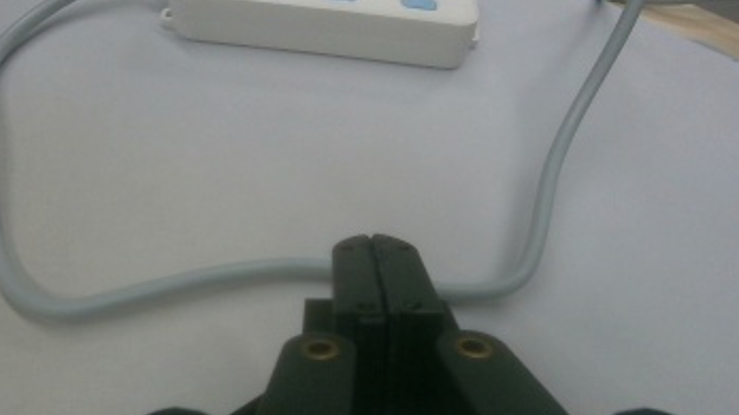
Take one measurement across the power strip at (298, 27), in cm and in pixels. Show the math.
Real span ≈ 16.4 cm
Endpoints: (171, 27), (475, 27)
Span in the image = 475 − 171 = 304 px
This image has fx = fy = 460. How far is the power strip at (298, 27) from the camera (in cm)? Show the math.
Depth = focal length × real span / span in the image = 460 × 16.4 / 304 = 24.8 cm
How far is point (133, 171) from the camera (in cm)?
20.7
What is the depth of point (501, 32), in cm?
28.7
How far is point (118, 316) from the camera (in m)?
0.170
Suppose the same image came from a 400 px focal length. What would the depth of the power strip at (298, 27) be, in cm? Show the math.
Depth = focal length × real span / span in the image = 400 × 16.4 / 304 = 21.6 cm
